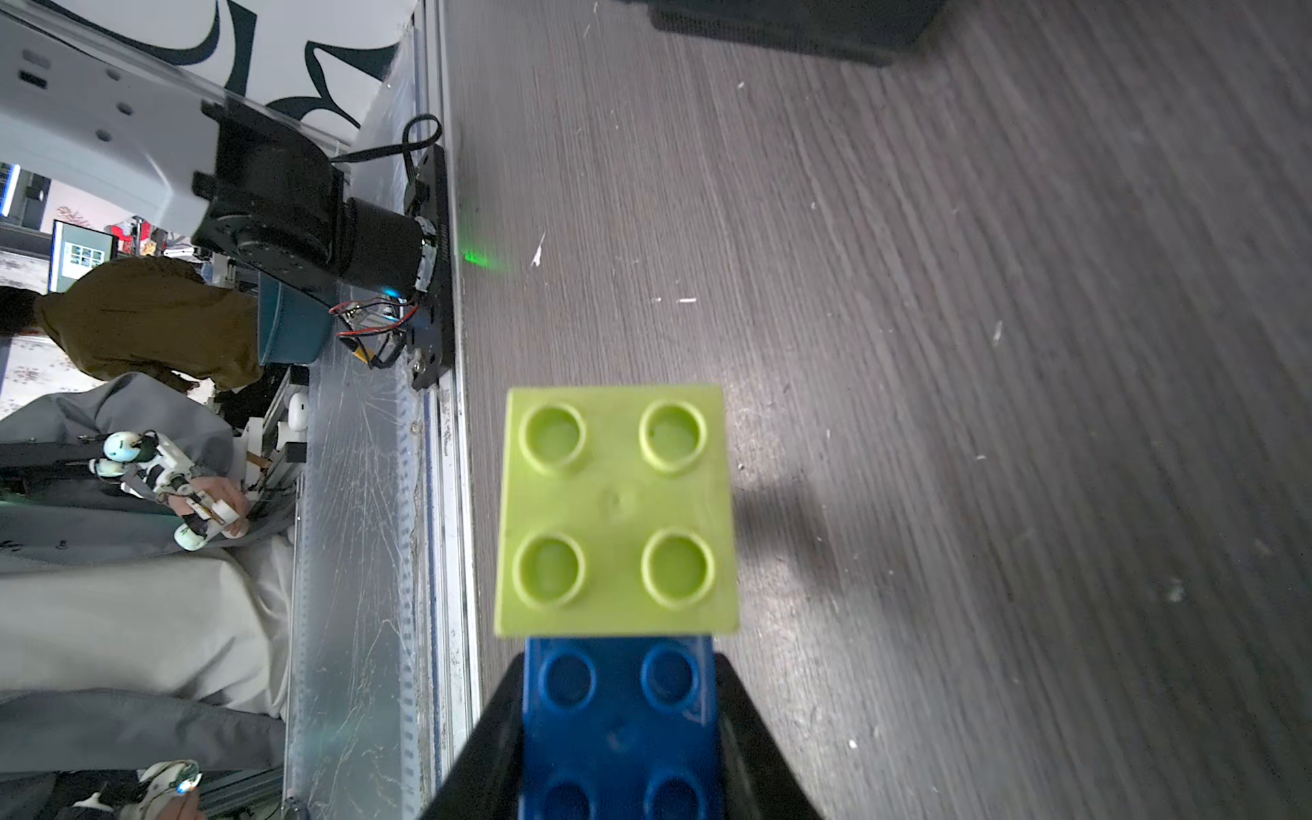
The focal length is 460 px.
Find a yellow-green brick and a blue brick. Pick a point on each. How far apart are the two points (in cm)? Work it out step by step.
Yellow-green brick: at (617, 559), depth ≈ 6.8 cm
Blue brick: at (622, 739), depth ≈ 6.7 cm
Gap in the image plane ≈ 2.4 cm
Depth gap = 6.8 − 6.7 = 0.1 cm
Straight-line distance = √(gap in the image plane² + depth gap²) = √(2.4² + 0.1²) = 2.4 cm
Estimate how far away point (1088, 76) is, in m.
0.110
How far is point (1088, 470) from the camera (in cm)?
10.5
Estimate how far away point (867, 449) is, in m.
0.139
